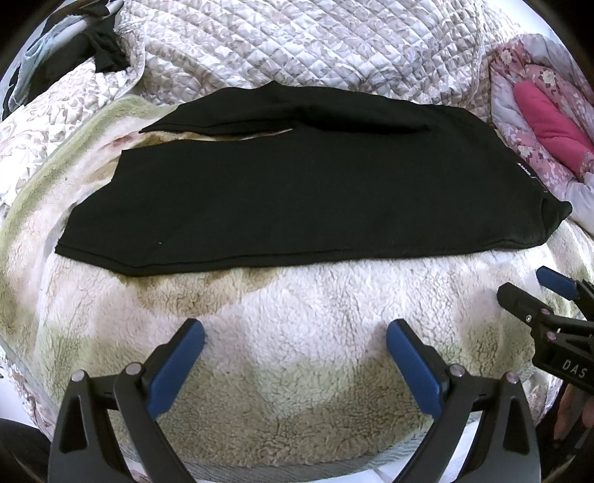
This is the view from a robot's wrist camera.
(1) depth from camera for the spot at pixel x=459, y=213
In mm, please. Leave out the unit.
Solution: 152
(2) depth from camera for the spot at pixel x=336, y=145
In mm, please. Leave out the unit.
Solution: 212
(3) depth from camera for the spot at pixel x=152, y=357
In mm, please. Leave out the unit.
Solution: 70
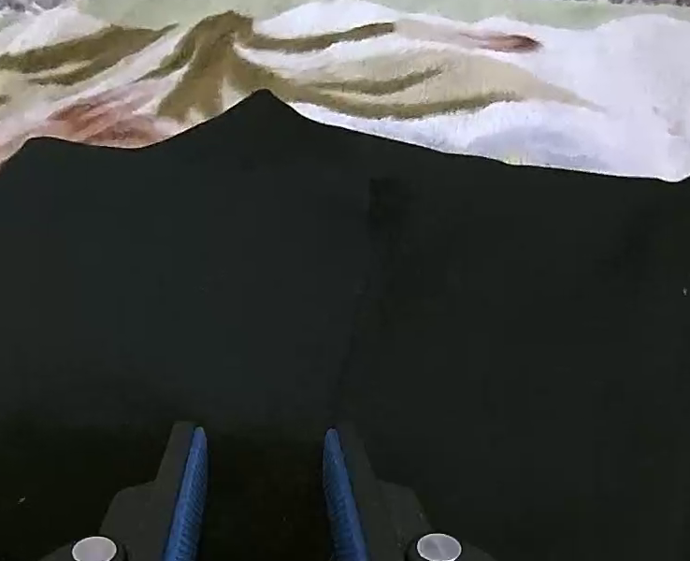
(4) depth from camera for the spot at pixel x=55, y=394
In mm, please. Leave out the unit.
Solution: 149
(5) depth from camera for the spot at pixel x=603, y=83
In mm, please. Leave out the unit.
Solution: 303
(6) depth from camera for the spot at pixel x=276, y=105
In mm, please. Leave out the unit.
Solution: 244
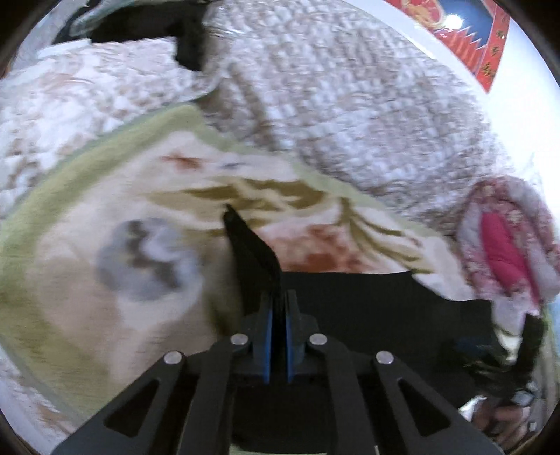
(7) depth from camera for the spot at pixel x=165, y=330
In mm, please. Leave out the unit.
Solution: 122
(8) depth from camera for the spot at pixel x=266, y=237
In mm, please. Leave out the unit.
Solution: 253
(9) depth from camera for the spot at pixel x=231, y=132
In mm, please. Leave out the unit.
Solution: 427
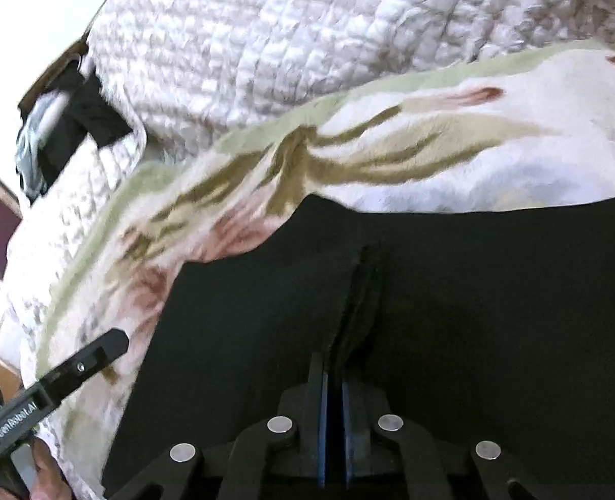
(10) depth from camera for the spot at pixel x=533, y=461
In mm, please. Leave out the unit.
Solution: 61
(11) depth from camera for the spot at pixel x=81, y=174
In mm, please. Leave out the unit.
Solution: 467
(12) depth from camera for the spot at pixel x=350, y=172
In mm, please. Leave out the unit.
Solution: 252
